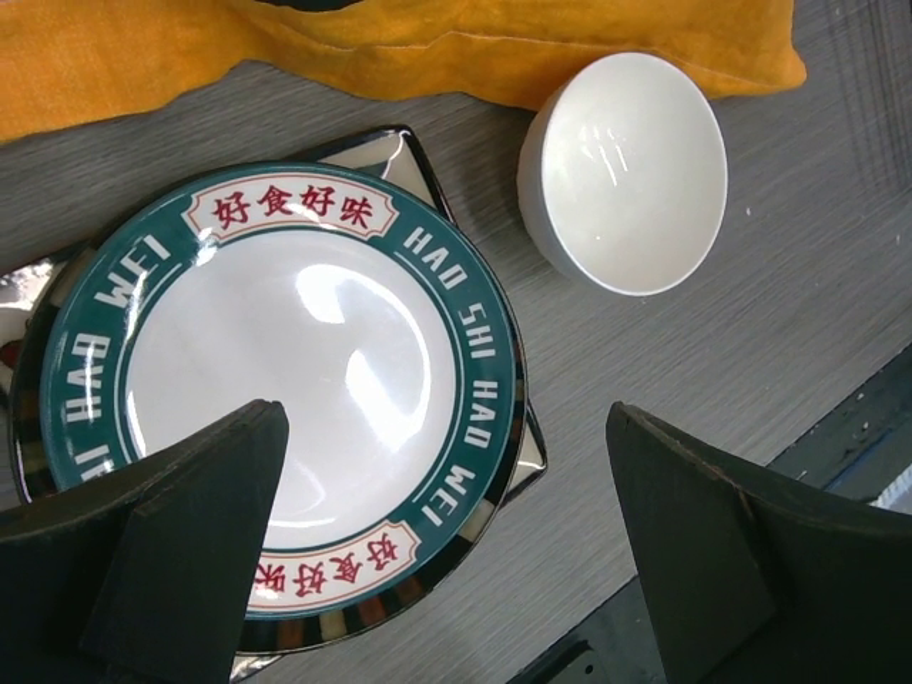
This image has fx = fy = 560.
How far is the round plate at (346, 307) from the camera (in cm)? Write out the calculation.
True size ≈ 19.9 cm
Edge pixels: (101, 248), (476, 508)
Apparent size = √((476 - 101)² + (508 - 248)²) = 456 px
Depth = focal length × true size / apparent size = 560 × 19.9 / 456 = 24.4 cm
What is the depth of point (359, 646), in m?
0.311
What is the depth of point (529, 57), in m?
0.275
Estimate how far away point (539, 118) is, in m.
0.265
